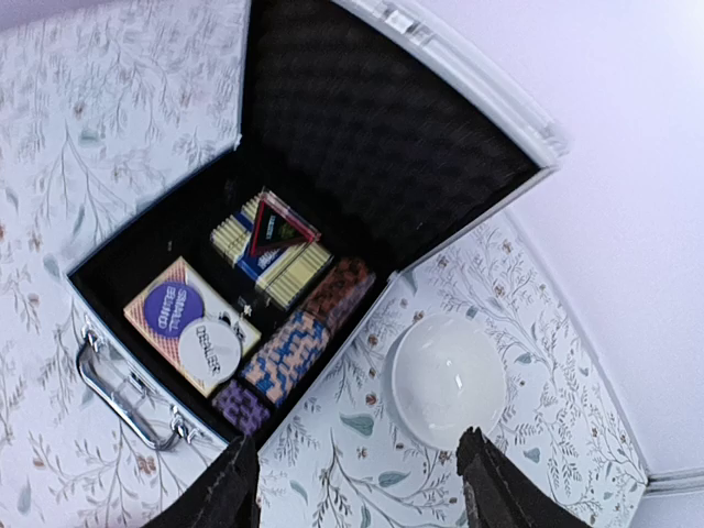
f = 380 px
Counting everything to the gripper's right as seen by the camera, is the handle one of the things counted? no
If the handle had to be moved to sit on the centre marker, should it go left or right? right
